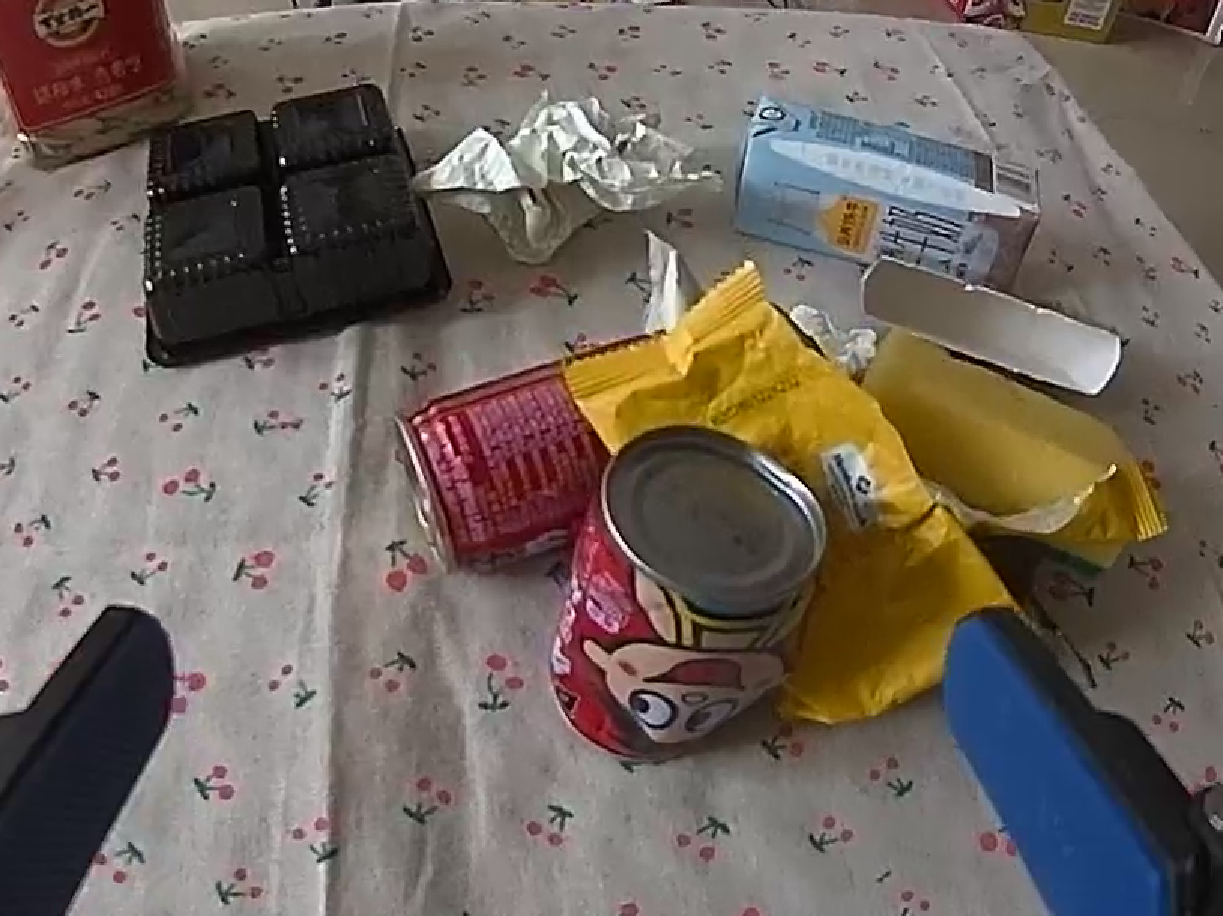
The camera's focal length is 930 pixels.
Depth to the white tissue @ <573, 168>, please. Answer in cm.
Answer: 32.4
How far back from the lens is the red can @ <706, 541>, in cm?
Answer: 18.9
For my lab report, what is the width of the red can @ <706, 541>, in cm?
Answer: 5.0
